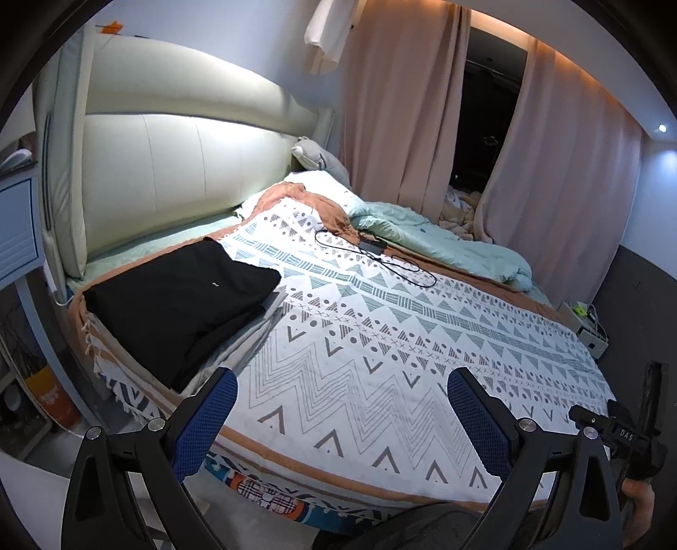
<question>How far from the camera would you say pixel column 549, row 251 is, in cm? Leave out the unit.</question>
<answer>148.0</answer>
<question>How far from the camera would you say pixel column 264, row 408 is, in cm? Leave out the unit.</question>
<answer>33.3</answer>
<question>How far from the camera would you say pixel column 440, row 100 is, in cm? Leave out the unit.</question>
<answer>125.0</answer>
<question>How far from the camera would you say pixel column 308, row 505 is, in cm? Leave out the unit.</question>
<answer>36.0</answer>
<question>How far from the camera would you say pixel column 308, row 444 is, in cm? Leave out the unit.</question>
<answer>30.1</answer>
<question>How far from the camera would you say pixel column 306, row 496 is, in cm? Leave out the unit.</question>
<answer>30.7</answer>
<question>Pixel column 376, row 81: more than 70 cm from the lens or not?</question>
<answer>yes</answer>
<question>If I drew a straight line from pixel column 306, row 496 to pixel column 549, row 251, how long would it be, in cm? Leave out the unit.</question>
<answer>212.1</answer>
